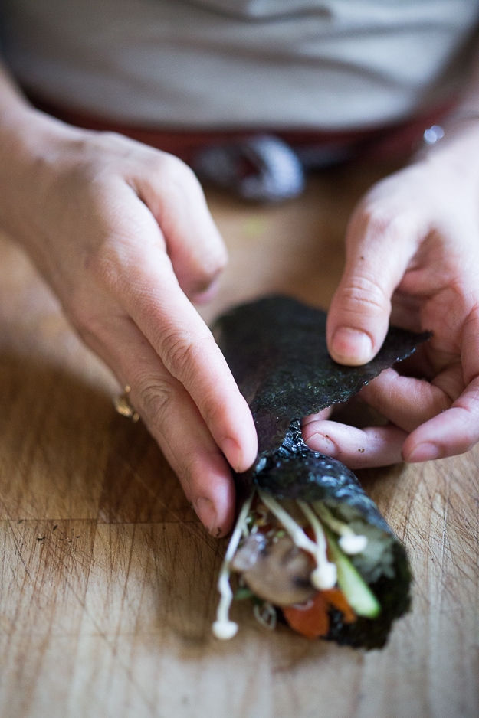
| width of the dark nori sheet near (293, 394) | 88 mm |
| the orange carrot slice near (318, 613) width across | 13 mm |
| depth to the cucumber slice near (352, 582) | 300 mm |
